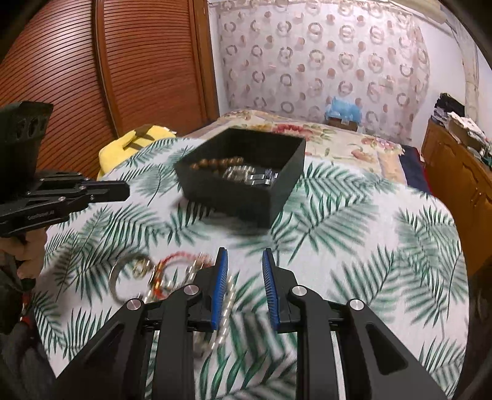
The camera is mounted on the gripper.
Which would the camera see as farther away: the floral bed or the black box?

The floral bed.

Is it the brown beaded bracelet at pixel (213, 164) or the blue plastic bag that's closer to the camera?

The brown beaded bracelet.

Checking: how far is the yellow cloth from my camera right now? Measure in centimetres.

56.8 cm.

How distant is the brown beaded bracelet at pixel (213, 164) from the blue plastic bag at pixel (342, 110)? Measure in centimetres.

189.4 cm.

